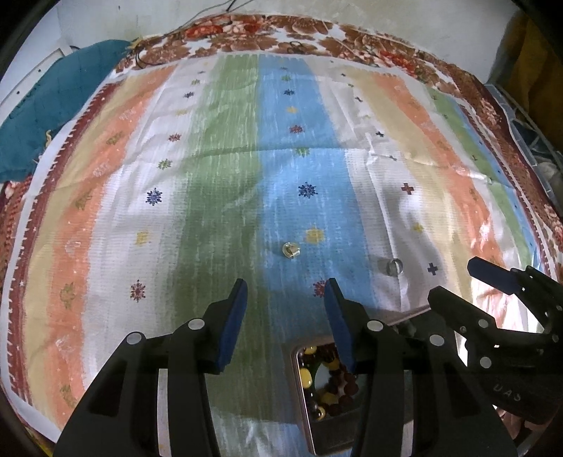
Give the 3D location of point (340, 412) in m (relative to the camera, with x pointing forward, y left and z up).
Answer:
(0.141, -0.050, -0.165)

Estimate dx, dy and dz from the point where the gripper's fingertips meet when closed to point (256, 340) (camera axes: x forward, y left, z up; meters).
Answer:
(0.046, 0.025, -0.063)

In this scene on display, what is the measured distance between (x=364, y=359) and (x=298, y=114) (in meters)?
0.348

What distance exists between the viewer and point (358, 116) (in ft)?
1.091

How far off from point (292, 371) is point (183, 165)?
0.263m

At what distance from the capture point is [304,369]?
123mm

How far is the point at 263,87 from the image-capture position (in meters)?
0.348

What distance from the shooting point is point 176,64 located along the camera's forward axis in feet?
1.304

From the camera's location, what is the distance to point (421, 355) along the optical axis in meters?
0.061

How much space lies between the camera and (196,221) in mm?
222

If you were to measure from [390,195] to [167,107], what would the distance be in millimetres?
401

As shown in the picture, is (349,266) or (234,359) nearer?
(234,359)

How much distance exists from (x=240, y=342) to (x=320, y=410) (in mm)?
94

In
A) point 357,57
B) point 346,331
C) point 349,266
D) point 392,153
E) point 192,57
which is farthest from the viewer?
point 357,57

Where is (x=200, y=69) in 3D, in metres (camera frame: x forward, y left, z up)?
(0.375, 0.201, 0.384)

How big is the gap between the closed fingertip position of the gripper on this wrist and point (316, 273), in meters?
0.090

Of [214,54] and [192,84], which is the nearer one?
[192,84]

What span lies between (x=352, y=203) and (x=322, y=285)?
0.107 m

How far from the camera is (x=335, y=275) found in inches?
8.48

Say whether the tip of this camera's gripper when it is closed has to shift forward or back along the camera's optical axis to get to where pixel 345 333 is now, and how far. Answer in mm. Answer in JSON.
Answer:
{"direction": "back", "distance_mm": 51}

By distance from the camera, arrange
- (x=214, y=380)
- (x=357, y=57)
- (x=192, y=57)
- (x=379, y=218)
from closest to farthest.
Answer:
(x=214, y=380)
(x=379, y=218)
(x=192, y=57)
(x=357, y=57)

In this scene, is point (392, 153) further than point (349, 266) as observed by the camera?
Yes

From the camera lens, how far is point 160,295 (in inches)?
7.04

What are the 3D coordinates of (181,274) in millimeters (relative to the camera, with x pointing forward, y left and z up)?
(193, 102, -41)

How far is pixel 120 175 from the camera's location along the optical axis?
0.772 ft

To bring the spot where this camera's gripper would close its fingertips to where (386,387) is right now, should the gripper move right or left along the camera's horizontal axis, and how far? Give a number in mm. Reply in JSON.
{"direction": "right", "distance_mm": 30}

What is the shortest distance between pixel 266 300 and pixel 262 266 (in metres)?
0.034
